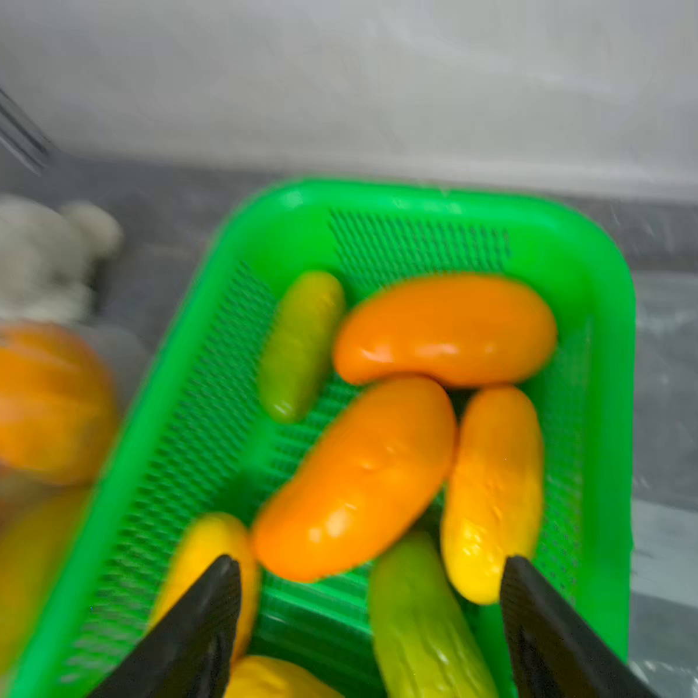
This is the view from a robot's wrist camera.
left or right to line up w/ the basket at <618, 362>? right
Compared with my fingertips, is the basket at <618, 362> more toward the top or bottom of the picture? top
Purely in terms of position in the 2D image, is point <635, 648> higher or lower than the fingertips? lower
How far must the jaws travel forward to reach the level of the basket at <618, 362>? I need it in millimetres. 109
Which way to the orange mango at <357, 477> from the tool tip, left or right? left
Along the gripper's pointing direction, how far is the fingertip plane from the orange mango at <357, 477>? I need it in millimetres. 106
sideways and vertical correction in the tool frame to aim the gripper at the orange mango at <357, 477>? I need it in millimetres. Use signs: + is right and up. [-12, -72]
